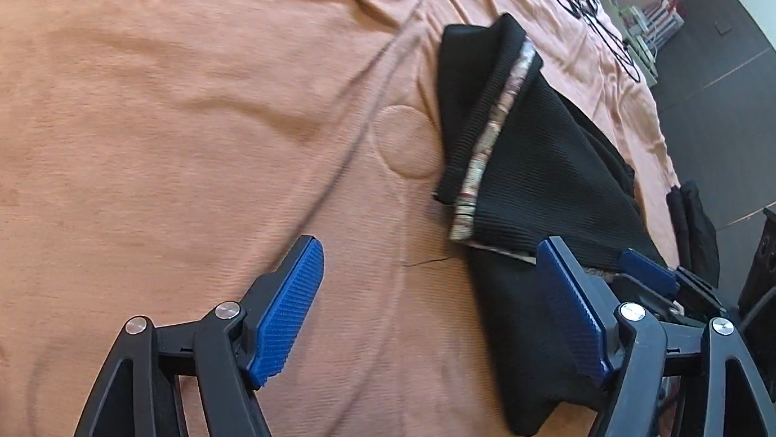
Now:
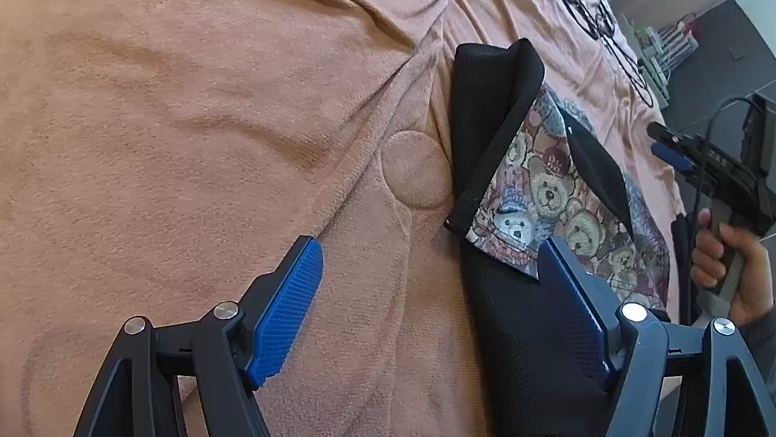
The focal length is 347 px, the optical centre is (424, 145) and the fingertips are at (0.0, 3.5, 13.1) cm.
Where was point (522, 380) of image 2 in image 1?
[526, 343]
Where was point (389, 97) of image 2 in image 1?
[378, 74]
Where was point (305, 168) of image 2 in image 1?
[301, 141]
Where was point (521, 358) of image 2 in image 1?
[524, 321]
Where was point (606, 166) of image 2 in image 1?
[595, 140]
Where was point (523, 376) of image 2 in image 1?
[527, 339]
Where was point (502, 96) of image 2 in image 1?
[487, 72]
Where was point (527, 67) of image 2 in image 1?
[508, 41]
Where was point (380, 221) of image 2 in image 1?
[376, 190]
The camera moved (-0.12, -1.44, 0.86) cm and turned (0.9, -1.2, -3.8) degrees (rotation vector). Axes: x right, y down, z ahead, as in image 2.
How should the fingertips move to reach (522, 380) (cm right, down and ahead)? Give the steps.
In image 1: (526, 343)
Lens distortion: too large to triangulate
Depth ~ 16.1 cm
Right of the camera ~ 5.7 cm
Down from the camera ~ 13.5 cm
Offset = (right, down, depth) - fingertips = (5.7, 13.5, 16.1) - (0.0, 3.5, 13.1) = (5.7, 10.0, 3.0) cm
Would the fingertips close on that exact spot? no
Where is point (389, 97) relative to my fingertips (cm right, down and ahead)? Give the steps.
In image 1: (378, 74)
Lens distortion: too large to triangulate
Depth ~ 20.2 cm
Right of the camera = (x - centre x) * depth / focal length = (389 - 424) * 20.2 / 347 = -2.0 cm
Down from the camera = (y - centre y) * depth / focal length = (97 - 145) * 20.2 / 347 = -2.8 cm
Offset = (right, down, depth) - fingertips = (-2.0, -2.8, 20.2) - (0.0, 3.5, 13.1) = (-2.0, -6.3, 7.1) cm
Would the fingertips close on that exact spot? no
